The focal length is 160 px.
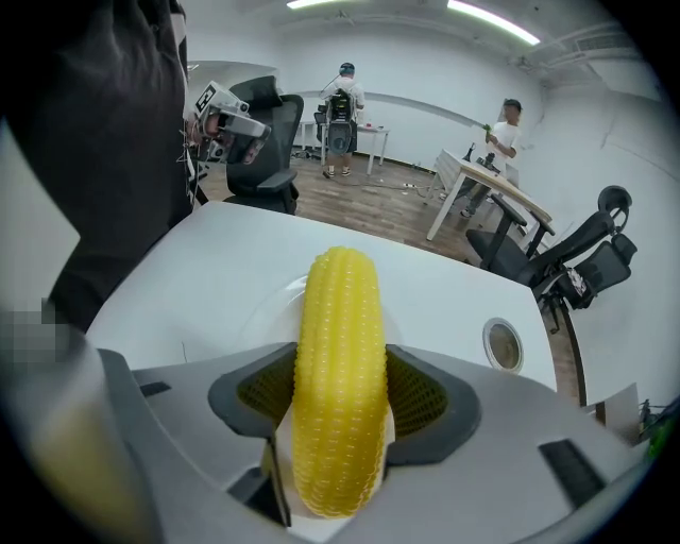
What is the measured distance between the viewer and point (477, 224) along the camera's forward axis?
72.87 inches

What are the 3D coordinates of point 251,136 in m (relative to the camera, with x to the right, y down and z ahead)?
(-0.155, -0.225, 0.214)

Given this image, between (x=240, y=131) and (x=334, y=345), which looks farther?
(x=240, y=131)

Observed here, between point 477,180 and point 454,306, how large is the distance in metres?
1.386

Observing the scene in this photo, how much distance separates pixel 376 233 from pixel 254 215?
4.524 feet

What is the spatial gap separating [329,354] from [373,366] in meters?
0.021

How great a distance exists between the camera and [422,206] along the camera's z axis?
197.7 cm

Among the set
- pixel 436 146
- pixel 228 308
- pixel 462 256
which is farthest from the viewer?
pixel 436 146

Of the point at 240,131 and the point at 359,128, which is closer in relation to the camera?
the point at 240,131

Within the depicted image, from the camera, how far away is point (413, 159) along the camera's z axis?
3160 mm

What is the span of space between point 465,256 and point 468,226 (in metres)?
0.714

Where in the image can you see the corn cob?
(341, 361)

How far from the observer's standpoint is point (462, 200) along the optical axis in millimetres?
2322

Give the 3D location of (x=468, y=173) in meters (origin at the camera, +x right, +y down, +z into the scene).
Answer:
(0.946, -0.688, 0.921)

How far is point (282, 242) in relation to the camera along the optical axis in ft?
0.631

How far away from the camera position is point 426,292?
158 mm

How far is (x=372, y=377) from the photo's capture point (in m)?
0.063

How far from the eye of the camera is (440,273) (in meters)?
0.181
